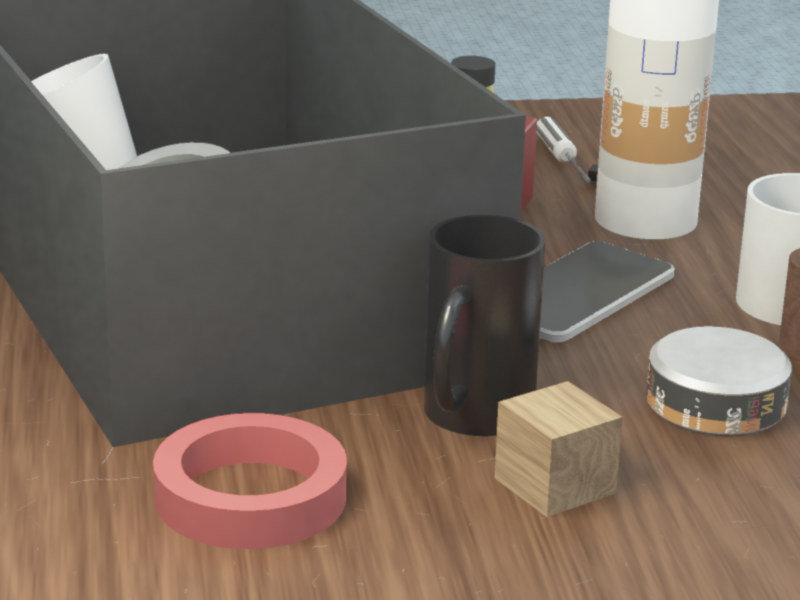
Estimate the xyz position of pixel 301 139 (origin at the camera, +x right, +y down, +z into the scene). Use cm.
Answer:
(-7.5, -12.3, 150.1)

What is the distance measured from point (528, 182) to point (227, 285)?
406 mm

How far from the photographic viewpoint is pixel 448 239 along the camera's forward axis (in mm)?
1165

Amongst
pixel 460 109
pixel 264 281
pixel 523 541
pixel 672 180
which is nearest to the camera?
pixel 523 541

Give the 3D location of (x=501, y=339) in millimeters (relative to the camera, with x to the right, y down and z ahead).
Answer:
(58, 23, 1133)

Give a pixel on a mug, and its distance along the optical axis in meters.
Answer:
(481, 319), 1.126 meters

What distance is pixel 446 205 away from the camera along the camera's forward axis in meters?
1.165

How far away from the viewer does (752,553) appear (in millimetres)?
1051

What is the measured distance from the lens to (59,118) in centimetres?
113.9

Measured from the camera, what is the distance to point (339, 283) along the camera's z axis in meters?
1.156

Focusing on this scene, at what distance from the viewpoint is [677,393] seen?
1.161 m

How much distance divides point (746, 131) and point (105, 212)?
2.383ft

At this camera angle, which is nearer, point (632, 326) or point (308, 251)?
point (308, 251)

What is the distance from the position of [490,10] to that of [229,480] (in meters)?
3.724

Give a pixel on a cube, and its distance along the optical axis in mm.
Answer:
(557, 448), 1063 mm

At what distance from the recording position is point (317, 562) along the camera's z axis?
103.2 cm

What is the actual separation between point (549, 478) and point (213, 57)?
21.38 inches

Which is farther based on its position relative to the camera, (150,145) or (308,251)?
(150,145)

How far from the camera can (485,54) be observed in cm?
442.5
